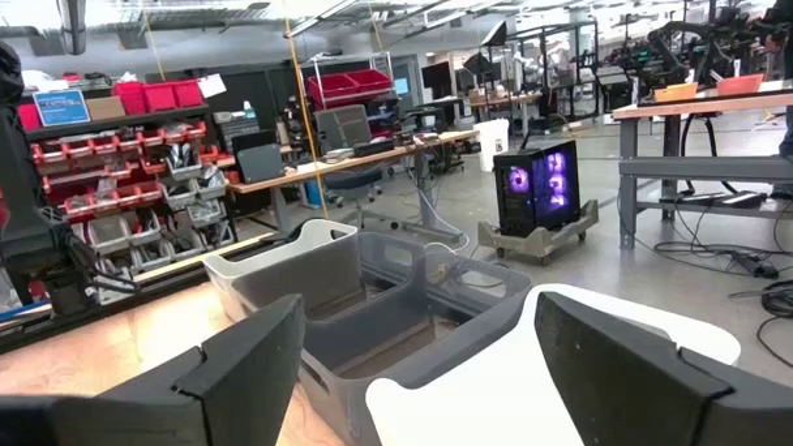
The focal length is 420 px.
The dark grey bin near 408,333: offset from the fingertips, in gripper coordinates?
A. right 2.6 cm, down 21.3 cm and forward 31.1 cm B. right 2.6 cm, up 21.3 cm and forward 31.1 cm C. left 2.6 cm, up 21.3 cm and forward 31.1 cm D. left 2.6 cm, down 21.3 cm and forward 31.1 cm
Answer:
A
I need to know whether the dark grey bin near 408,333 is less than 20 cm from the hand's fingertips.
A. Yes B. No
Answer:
B
